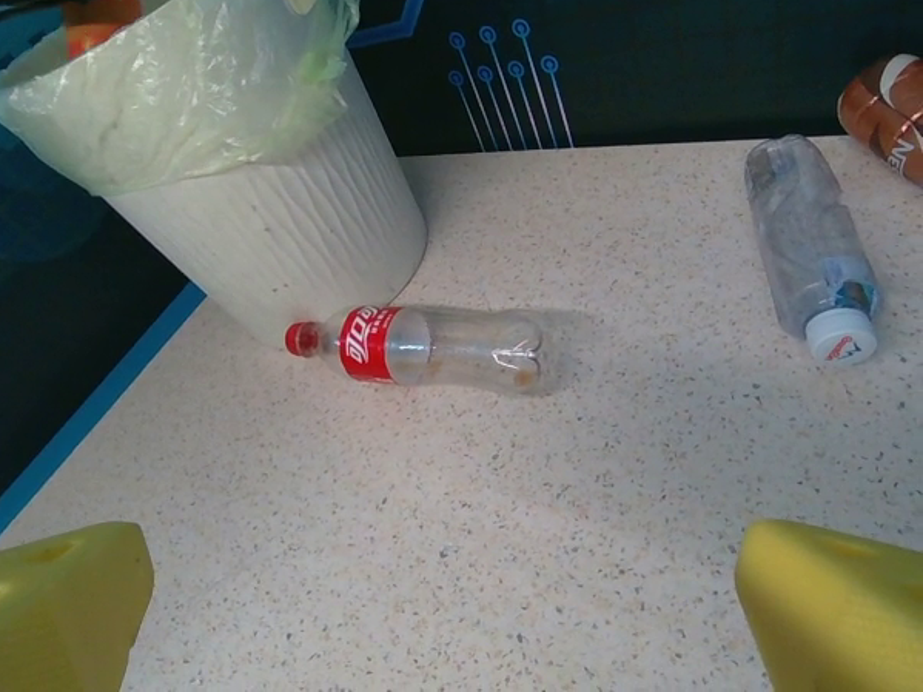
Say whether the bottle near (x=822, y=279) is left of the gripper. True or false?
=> False
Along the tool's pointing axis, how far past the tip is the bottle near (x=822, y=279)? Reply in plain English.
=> Roughly 10.0 inches ahead of the tips.
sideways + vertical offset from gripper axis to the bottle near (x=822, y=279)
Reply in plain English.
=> It's 8.7 inches right and 2.1 inches down in the gripper's frame.
